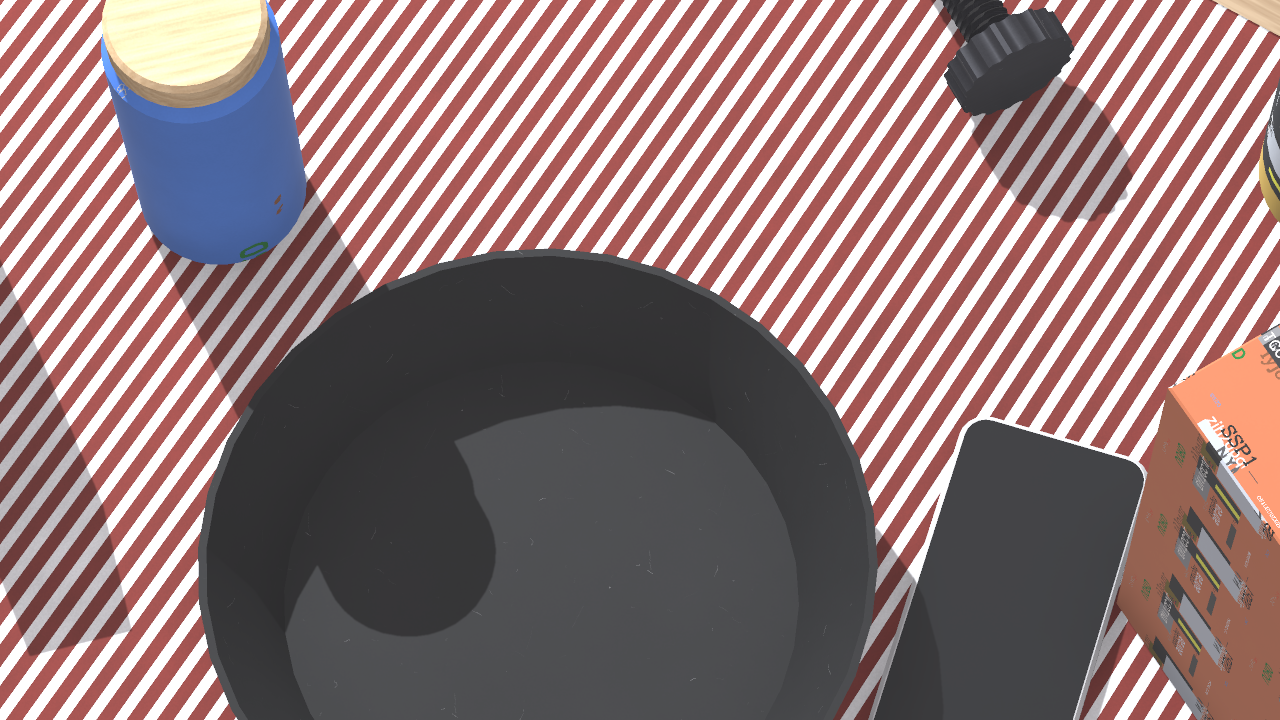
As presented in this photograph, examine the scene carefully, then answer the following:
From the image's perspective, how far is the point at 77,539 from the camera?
165.2 cm

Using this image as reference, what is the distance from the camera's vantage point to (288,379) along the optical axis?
163.1 cm

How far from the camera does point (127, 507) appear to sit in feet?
5.435

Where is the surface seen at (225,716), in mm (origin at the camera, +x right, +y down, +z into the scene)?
(-148, 128, 1624)

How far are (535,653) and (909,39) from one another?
286 millimetres

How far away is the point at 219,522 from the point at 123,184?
16.5 centimetres

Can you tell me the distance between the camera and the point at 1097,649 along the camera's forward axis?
63.86 inches

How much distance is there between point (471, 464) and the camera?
1.657 m

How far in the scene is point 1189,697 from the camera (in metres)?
1.612

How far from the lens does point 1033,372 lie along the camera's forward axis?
167.3 centimetres

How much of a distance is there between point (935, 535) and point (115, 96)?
0.334 meters

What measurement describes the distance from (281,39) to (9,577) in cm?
23.8

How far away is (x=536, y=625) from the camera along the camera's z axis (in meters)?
1.632

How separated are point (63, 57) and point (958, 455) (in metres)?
0.376

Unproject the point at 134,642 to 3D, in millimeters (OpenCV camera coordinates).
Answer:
(-182, 102, 1636)

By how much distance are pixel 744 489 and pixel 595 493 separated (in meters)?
0.054

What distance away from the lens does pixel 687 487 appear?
165.2 centimetres

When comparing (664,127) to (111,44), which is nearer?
(111,44)

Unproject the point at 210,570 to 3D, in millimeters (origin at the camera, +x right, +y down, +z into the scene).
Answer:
(-152, 74, 1600)
